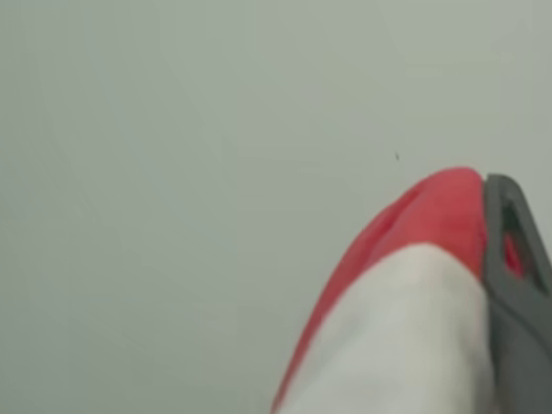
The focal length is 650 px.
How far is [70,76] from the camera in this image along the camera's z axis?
682 mm

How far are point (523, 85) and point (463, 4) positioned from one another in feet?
0.313

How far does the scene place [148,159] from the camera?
68.2 cm

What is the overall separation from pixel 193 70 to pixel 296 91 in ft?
0.321

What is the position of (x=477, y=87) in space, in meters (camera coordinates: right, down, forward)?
(0.183, -0.113, 0.580)

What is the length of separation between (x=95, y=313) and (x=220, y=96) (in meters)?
0.257

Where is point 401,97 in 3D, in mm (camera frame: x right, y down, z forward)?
(114, -104, 602)

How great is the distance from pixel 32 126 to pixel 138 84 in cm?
11.1

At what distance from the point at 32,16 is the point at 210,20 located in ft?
0.541

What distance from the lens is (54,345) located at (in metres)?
0.754

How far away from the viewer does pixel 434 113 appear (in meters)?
0.597

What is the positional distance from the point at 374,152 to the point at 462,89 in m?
0.105

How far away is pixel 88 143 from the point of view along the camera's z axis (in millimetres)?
694

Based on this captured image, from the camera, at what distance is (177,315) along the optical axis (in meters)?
0.713

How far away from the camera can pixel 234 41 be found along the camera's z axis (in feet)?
2.076

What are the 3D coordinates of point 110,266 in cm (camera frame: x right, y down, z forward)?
(-15.4, 5.6, 71.8)

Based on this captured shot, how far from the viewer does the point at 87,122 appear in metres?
0.689

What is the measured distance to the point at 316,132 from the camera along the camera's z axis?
63.3cm
